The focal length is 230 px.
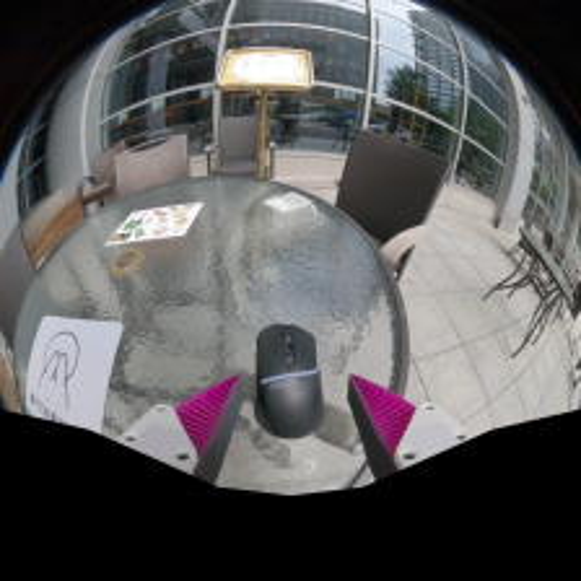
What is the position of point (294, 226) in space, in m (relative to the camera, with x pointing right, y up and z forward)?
(0.006, 0.121, 0.425)

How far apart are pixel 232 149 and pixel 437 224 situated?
2608 mm

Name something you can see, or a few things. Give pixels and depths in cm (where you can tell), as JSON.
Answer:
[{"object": "dark grey computer mouse", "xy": [286, 379], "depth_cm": 17.5}, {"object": "drawing", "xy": [63, 367]}, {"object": "round grey marbled table", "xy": [286, 260], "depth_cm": 35.0}, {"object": "wooden lectern", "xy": [258, 73]}]

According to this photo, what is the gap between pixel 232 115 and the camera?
2.076 meters

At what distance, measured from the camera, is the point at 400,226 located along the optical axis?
927mm

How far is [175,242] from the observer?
1.218ft

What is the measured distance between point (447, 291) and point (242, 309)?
5.836 feet

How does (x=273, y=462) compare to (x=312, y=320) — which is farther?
(x=312, y=320)

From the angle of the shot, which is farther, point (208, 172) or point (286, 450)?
point (208, 172)

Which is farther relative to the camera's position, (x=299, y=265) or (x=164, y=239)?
(x=164, y=239)

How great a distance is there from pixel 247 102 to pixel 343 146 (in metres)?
1.459

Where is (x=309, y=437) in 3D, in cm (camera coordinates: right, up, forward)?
(1.8, -13.7, 17.9)

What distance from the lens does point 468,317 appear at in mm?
1304

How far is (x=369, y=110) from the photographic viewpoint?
6.524ft

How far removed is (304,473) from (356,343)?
0.157 m

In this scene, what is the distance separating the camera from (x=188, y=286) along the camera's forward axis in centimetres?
29.7

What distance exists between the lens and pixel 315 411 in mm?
171

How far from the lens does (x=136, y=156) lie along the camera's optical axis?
922 millimetres
